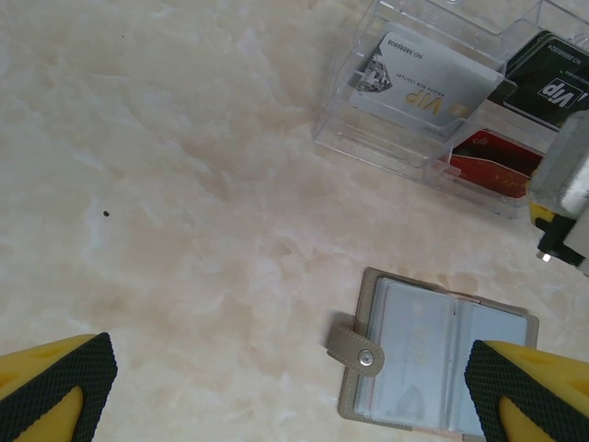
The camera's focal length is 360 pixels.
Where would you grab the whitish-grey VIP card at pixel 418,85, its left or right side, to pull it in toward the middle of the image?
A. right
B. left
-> B
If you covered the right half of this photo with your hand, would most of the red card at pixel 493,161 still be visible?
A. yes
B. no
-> B
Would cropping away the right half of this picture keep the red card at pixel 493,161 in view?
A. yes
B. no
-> B
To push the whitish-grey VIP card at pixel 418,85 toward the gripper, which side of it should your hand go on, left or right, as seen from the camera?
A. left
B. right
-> B
